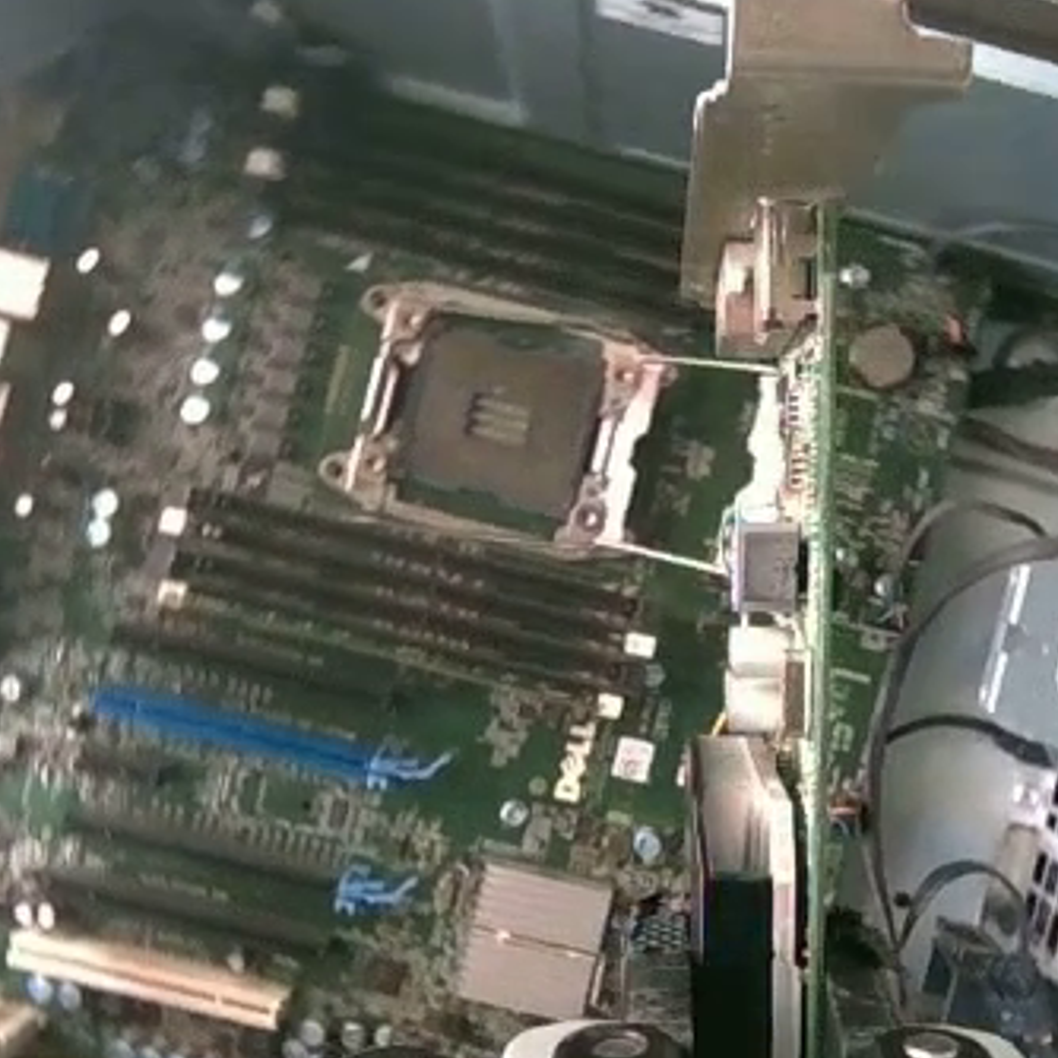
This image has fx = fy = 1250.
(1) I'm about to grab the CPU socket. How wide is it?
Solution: 87 mm
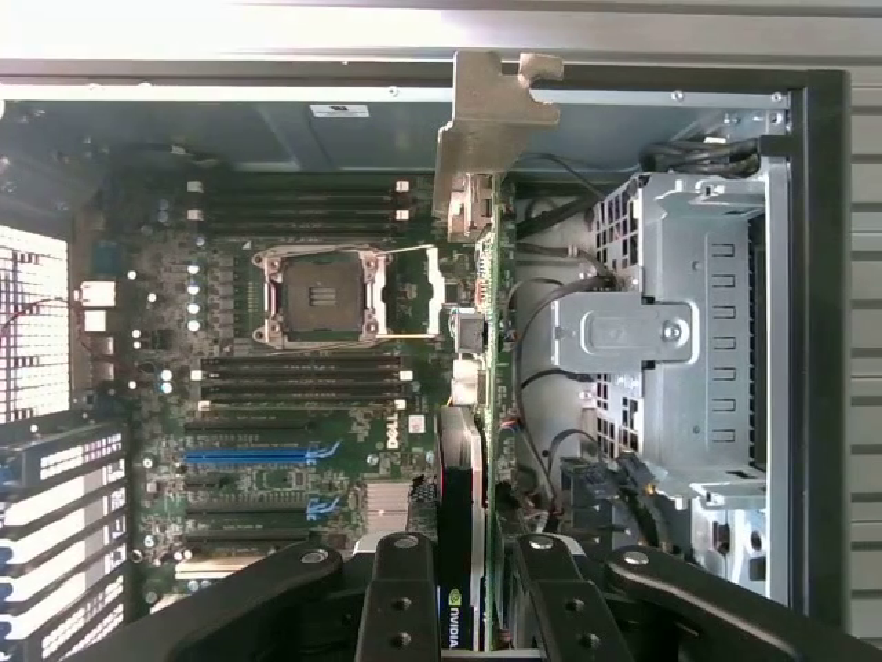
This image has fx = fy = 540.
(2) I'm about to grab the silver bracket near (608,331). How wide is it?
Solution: 48 mm
